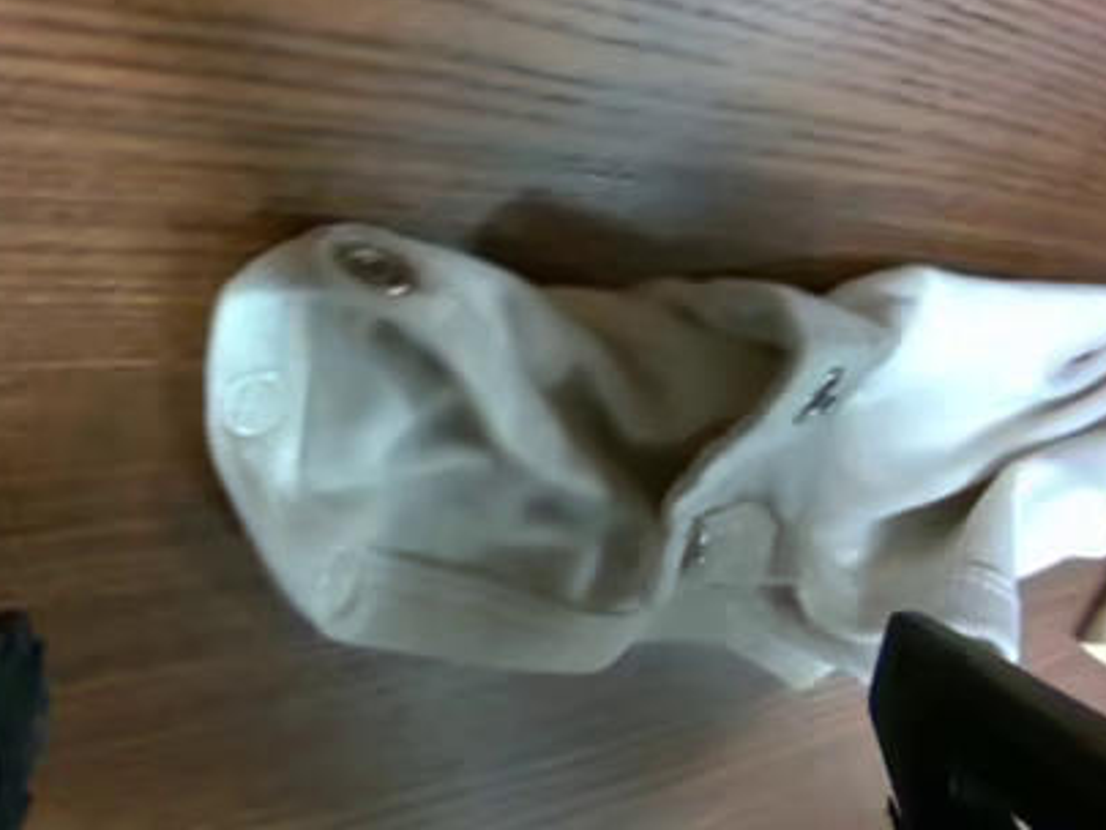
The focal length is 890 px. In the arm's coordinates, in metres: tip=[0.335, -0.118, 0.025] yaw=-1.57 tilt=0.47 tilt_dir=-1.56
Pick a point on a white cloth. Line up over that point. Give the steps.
White cloth: pixel (558, 473)
Where the gripper would land: (348, 488)
Gap right in the picture ≈ 0.030 m
Gap up in the picture ≈ -0.003 m
Picture right, in the arm's axes = (cos(yaw), sin(yaw)) = (cos(-1.57), sin(-1.57)) = (0.001, -1.000)
Picture up, in the arm's axes = (-sin(yaw), cos(yaw)) = (1.000, 0.001)
Move = gap right × picture right + gap up × picture up = 0.030 × (0.001, -1.000) + (-0.003) × (1.000, 0.001) = (-0.003, -0.030) m
New position = tip + move = (0.335, -0.118) + (-0.003, -0.030) = (0.332, -0.148) m
Distance to move = √((-0.003)² + (-0.030)²) = 0.030 m
Lined up before moving (within 0.02 m)? 0.030 ≥ 0.02, so no
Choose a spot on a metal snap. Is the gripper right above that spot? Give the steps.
Metal snap: pixel (370, 260)
Where the gripper would land: (348, 488)
Gap right in the picture ≈ 0.004 m
Gap up in the picture ≈ 0.033 m
Picture right, in the arm's axes = (cos(yaw), sin(yaw)) = (cos(-1.57), sin(-1.57)) = (0.001, -1.000)
Picture up, in the arm's axes = (-sin(yaw), cos(yaw)) = (1.000, 0.001)
Move = gap right × picture right + gap up × picture up = 0.004 × (0.001, -1.000) + 0.033 × (1.000, 0.001) = (0.033, -0.004) m
New position = tip + move = (0.335, -0.118) + (0.033, -0.004) = (0.368, -0.122) m
Distance to move = √(0.033² + (-0.004)²) = 0.033 m
Lined up (within 0.02 m)? 0.033 ≥ 0.02, so no
